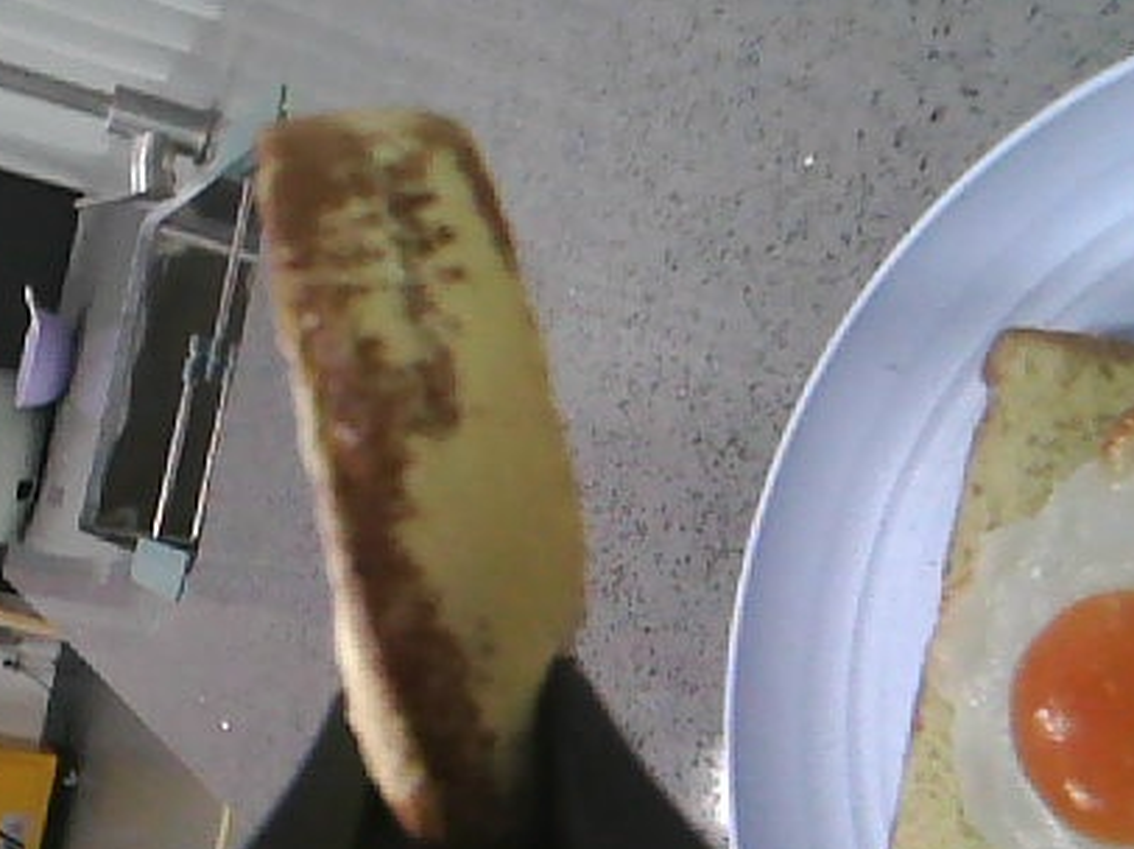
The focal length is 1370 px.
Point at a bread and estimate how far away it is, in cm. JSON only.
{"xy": [434, 448], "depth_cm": 9.5}
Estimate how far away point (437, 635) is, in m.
0.094
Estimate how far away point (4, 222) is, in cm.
194.3
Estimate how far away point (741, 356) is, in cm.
39.0
